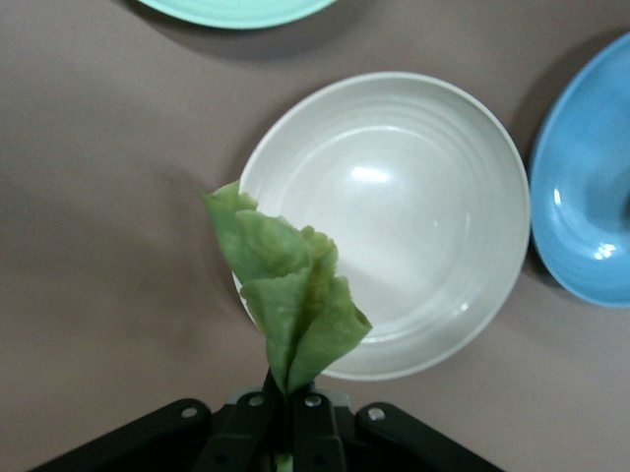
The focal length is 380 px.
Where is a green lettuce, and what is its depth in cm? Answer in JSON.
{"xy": [300, 305], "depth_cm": 12.1}
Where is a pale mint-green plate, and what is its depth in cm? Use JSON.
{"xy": [268, 17], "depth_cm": 19.2}
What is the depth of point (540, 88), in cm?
25.6
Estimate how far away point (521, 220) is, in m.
0.252
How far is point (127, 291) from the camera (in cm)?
24.1
